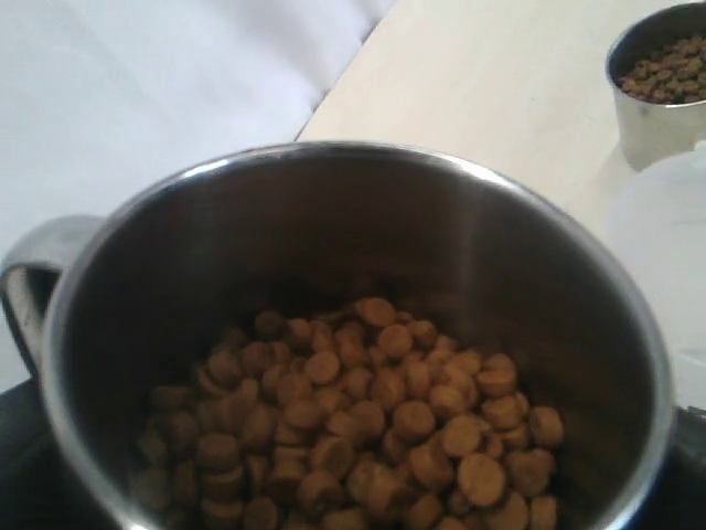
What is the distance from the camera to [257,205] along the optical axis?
109 mm

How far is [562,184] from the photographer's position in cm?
38.4

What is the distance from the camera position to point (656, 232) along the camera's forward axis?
0.633ft

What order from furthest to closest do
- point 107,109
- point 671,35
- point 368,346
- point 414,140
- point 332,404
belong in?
point 414,140 → point 107,109 → point 671,35 → point 368,346 → point 332,404

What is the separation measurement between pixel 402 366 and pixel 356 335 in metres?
0.014

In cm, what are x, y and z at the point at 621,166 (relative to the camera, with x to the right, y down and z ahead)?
(18.3, -5.0, 37.0)

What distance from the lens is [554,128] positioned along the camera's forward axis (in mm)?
412

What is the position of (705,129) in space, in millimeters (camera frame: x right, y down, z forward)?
(190, -59, 294)

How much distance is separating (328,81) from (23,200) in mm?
307

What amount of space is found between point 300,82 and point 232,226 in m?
0.467

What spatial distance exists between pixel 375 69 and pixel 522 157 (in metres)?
0.208

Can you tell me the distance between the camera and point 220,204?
0.105 meters

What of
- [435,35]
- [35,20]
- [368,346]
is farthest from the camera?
[435,35]

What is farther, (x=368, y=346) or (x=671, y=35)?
(x=671, y=35)

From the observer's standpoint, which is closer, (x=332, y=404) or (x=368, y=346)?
(x=332, y=404)

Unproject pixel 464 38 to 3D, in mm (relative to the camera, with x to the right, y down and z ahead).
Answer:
(107, -189, 512)

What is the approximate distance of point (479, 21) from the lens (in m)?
0.515

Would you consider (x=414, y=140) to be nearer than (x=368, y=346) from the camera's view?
No

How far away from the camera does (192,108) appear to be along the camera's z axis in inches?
18.69

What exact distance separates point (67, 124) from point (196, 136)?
10.6 cm

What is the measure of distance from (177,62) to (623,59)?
1.098 feet

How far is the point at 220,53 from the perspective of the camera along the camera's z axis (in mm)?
478

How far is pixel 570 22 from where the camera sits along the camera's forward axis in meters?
0.458
